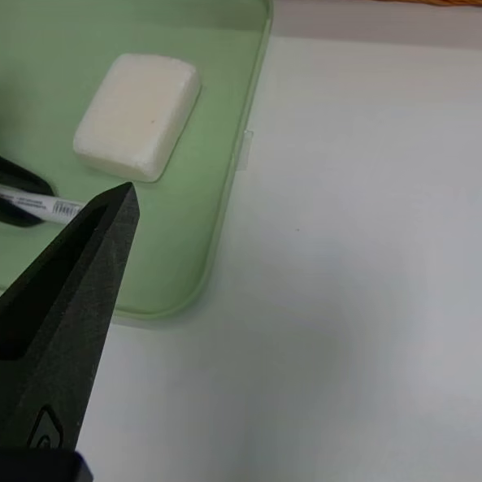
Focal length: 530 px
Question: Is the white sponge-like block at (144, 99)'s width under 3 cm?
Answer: No

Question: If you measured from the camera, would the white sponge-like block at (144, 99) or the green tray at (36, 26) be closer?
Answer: The white sponge-like block

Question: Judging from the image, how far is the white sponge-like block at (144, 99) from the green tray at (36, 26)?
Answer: Roughly 15.1 cm

